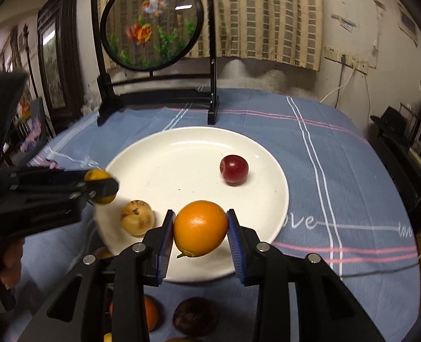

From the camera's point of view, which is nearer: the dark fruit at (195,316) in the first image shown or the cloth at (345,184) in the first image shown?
dark fruit
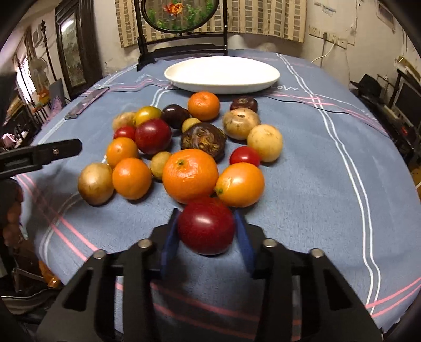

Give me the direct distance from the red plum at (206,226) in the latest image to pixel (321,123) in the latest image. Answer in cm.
23.7
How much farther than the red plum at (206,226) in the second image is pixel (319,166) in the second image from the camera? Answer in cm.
6.0
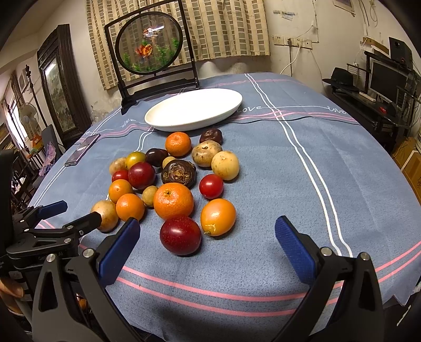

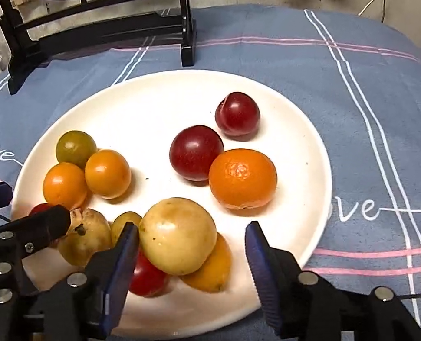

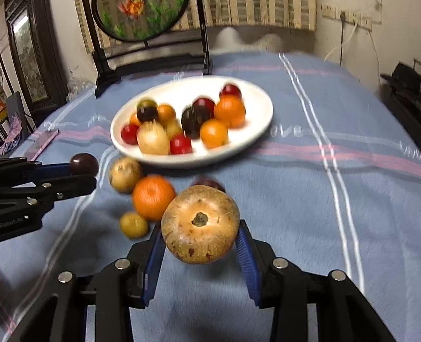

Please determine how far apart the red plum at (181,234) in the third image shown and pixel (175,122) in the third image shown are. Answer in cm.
31.2
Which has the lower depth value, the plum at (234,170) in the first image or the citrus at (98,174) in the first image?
citrus
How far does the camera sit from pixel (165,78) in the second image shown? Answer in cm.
36.6
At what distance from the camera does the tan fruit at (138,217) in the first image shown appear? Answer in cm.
17.0
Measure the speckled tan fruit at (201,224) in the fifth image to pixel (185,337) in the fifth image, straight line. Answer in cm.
10.0
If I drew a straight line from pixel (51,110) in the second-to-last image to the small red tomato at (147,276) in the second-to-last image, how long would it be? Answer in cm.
27.7
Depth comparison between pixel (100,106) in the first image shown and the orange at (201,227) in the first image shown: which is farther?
pixel (100,106) in the first image shown
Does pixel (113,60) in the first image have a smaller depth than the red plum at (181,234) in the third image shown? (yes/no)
No.
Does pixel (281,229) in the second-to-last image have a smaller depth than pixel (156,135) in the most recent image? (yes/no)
Yes.
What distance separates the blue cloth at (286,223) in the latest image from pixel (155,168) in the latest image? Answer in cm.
16.9
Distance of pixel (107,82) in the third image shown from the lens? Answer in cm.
109.7
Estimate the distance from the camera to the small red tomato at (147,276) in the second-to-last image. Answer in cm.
14.1
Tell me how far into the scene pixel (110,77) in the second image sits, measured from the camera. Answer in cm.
45.6
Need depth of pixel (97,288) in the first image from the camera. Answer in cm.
5.0
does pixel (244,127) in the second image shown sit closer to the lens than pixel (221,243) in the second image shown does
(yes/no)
No.
